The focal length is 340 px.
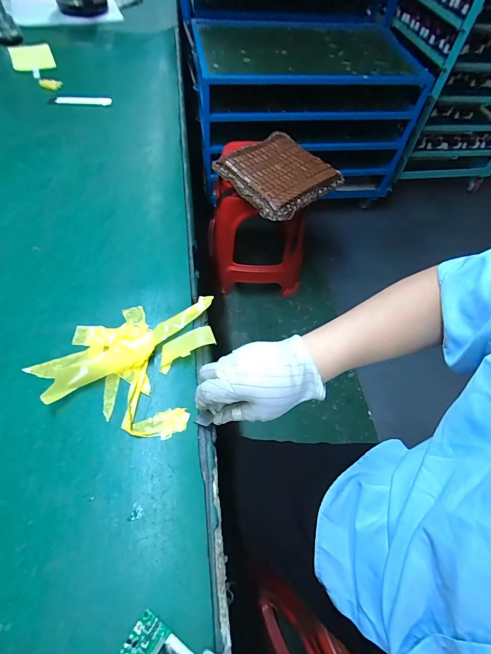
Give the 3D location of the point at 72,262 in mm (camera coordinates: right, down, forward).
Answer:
(-257, -96, 512)

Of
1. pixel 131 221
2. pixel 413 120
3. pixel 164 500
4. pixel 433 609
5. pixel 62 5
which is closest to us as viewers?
pixel 433 609

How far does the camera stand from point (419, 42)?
1.602 metres

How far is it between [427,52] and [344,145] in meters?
0.635

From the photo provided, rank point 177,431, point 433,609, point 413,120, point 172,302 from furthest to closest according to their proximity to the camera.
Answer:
point 413,120
point 172,302
point 177,431
point 433,609

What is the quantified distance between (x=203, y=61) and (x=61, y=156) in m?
0.893

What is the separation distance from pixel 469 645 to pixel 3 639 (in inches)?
13.82

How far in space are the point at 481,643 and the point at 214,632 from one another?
7.84 inches

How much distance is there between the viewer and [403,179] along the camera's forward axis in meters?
1.791

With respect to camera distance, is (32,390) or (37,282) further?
(37,282)

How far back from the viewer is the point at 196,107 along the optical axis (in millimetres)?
1557

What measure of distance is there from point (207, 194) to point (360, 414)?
1.150 meters

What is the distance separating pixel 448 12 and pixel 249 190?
136.3 centimetres

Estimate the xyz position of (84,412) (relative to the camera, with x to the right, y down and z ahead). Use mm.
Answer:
(-182, 96, 389)

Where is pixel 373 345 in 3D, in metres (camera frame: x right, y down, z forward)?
(0.136, 0.019, 0.366)

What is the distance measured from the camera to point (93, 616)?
0.292m

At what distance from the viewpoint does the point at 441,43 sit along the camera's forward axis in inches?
60.03

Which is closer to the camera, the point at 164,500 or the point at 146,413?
the point at 164,500

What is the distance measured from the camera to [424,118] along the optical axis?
1.553 m

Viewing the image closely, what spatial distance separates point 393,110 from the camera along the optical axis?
139.7 cm

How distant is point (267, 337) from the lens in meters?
1.320

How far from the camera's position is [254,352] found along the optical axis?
36.2 centimetres

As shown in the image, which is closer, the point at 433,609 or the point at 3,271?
the point at 433,609
